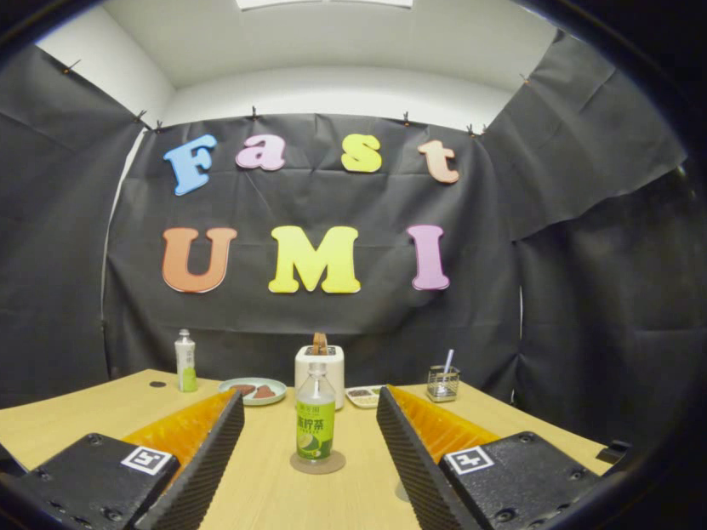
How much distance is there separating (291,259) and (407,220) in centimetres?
50.0

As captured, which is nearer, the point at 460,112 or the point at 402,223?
the point at 402,223

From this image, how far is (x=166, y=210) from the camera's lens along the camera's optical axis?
934mm

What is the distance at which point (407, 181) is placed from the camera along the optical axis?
1.137 metres

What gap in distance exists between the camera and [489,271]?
3.590 feet

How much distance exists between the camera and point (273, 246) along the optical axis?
100.3 centimetres

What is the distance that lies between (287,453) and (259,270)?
75.2 centimetres

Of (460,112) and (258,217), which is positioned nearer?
(258,217)

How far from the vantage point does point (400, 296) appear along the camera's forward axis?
1018 mm

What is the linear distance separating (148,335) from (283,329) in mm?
539

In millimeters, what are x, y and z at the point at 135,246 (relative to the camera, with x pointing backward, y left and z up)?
(-834, 854, 106)

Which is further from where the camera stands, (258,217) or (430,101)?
(430,101)

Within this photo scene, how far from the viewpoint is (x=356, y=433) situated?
451 mm

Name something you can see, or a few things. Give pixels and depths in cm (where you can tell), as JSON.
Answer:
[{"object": "plate", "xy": [253, 390], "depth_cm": 66.5}, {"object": "glass holder", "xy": [441, 383]}, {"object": "small dish", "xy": [363, 396], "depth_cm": 66.6}, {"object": "white box", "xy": [334, 369], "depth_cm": 60.7}, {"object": "round coaster", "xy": [318, 467], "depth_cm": 30.8}]

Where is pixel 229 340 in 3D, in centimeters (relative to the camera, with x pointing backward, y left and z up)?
(-86.6, 43.6, -30.6)

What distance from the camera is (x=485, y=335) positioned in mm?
1020

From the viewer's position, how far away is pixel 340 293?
99.5 cm

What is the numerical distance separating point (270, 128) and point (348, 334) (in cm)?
114.0
